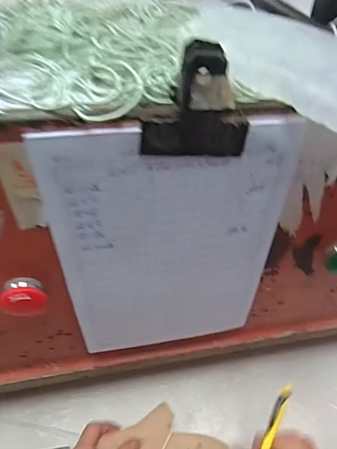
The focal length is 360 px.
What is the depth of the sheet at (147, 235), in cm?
34.1
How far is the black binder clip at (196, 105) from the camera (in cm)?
23.9
